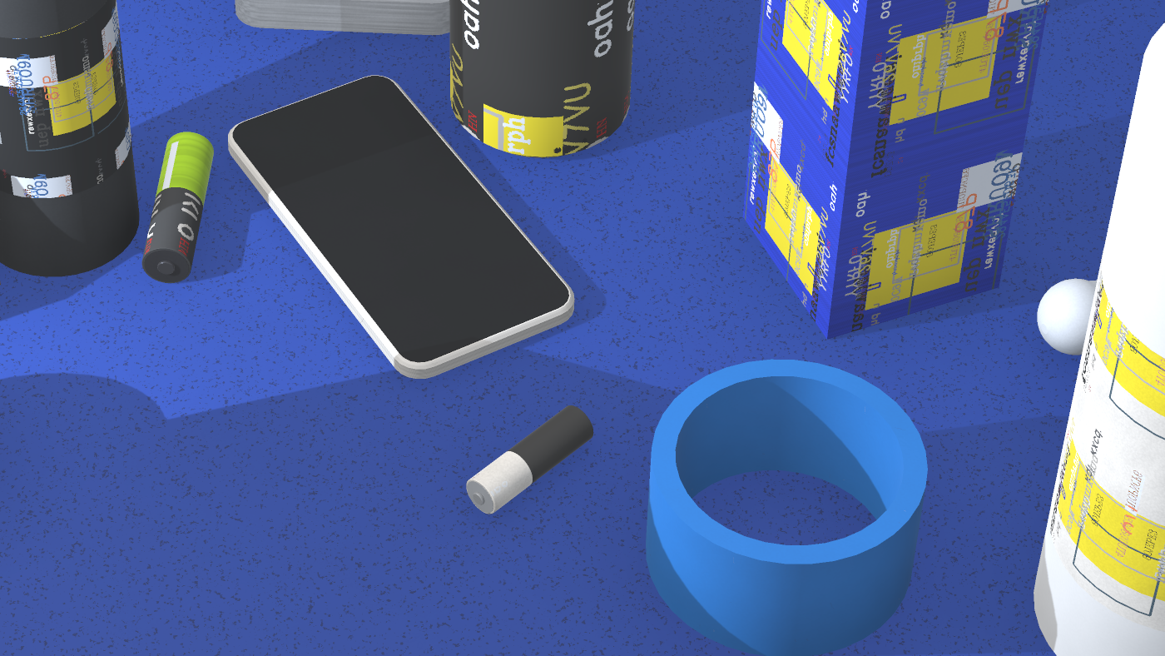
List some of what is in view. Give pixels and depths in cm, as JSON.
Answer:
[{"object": "phone", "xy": [400, 226], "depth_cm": 112.8}]

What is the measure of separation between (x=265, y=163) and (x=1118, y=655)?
38.4 centimetres

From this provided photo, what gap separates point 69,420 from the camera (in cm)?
106.6

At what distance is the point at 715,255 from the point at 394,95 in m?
0.148

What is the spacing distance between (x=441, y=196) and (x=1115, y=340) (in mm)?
326

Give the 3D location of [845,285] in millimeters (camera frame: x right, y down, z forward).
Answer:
(95, -16, 1085)

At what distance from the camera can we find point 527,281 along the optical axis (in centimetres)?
110.9

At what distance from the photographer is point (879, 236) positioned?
42.30 inches

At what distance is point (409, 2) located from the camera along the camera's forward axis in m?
1.209

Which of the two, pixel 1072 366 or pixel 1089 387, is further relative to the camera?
pixel 1072 366

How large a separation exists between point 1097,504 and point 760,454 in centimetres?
14.7

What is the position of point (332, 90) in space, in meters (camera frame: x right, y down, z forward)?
(-0.099, -0.094, 1.182)

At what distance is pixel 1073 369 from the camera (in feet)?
3.597

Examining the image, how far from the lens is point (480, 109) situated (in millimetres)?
1155

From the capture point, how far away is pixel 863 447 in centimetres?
103.0

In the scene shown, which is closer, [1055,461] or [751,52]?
[1055,461]

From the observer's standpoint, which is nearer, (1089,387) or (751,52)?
(1089,387)

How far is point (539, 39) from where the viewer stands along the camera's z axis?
1.120m
